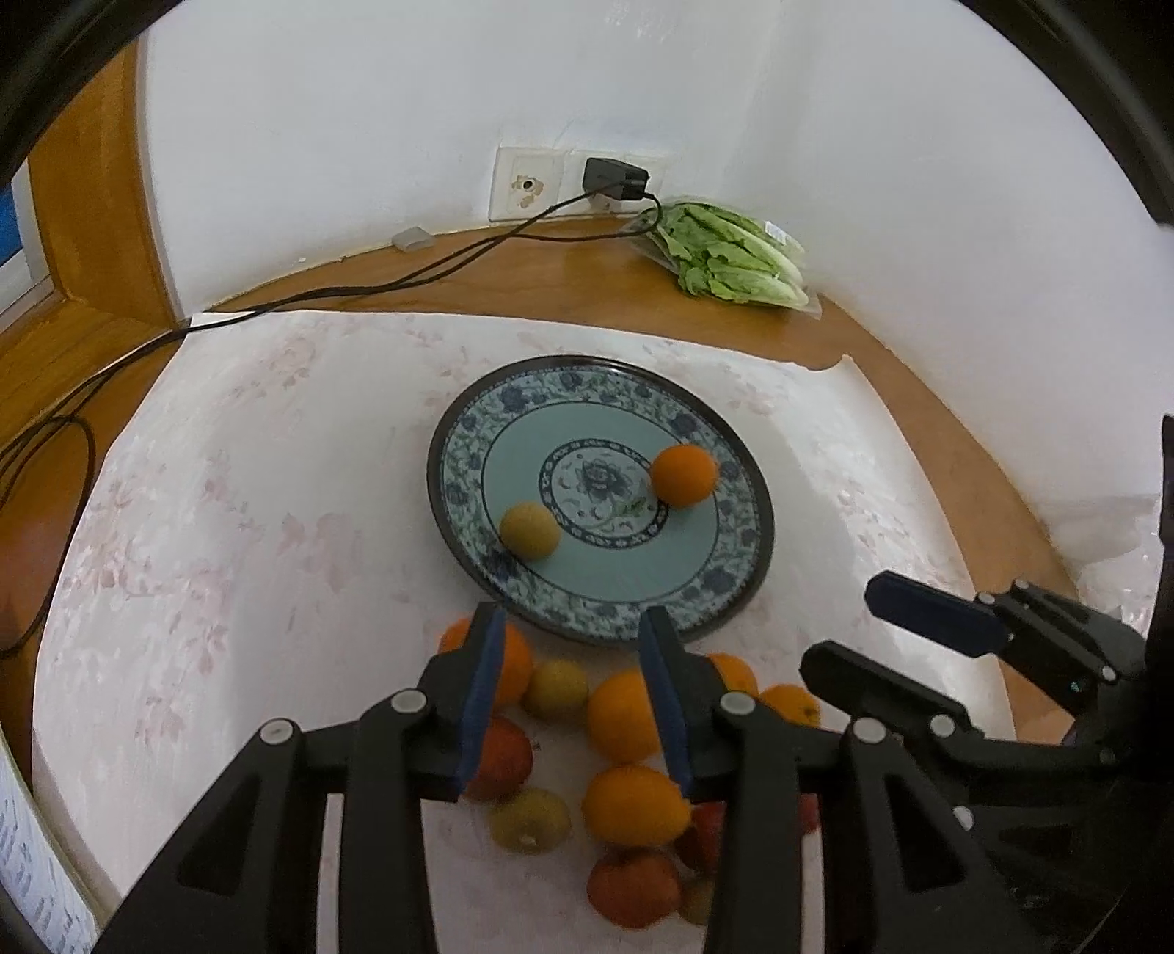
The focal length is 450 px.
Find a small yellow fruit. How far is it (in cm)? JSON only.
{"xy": [529, 529], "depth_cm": 18.2}
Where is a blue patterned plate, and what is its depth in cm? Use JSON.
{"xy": [513, 410], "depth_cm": 24.0}
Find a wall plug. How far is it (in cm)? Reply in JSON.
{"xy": [614, 177], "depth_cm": 40.0}
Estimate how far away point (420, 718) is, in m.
0.07
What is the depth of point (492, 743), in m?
0.13
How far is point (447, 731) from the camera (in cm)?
7.2
